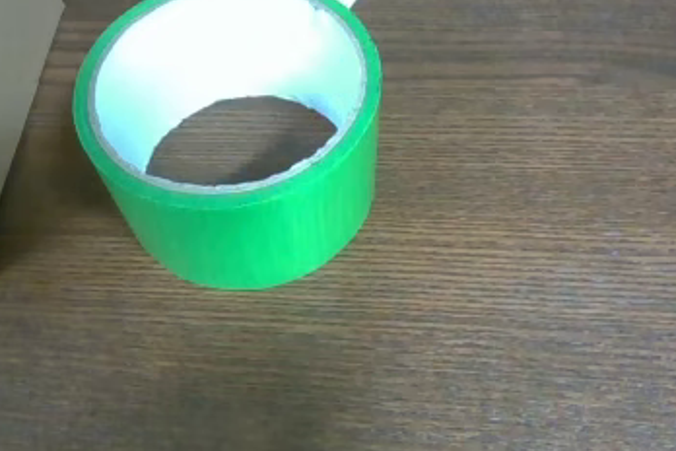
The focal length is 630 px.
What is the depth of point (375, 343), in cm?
19.4
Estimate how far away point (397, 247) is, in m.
0.209
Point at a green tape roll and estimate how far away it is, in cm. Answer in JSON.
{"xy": [237, 35], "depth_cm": 21.8}
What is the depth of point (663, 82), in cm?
23.7
